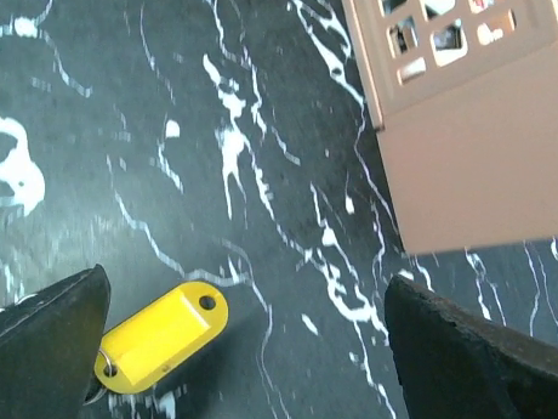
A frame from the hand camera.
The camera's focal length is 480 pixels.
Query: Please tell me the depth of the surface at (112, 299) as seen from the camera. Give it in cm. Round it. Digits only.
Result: 15
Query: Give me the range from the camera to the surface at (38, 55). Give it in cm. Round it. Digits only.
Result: 15
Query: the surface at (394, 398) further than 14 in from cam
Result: no
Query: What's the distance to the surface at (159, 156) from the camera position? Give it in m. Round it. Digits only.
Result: 0.17
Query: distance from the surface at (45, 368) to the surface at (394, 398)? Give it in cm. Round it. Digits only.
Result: 16
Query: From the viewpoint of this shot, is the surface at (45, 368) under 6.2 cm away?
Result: no
